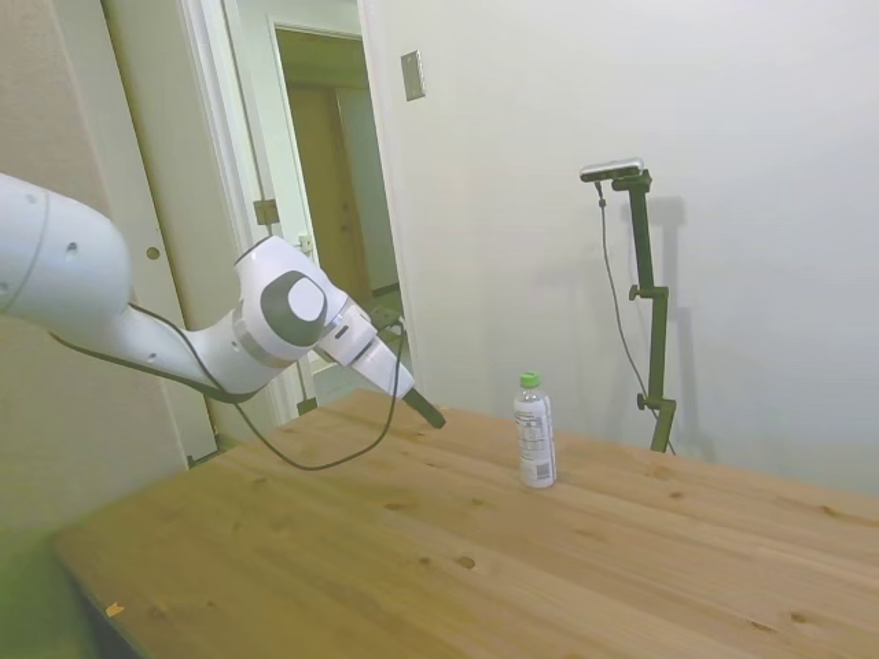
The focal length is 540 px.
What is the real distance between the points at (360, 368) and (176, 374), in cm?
20.9
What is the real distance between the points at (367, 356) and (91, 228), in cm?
32.6
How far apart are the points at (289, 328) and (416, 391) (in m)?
0.22
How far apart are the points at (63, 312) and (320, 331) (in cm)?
25.7
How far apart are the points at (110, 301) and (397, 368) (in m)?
0.33
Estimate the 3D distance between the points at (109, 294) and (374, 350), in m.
0.30
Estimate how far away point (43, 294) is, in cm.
42.6
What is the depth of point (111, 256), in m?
0.46
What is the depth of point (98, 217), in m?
0.46
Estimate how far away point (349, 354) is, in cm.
67.2
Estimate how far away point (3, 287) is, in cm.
40.8
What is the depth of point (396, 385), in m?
0.69
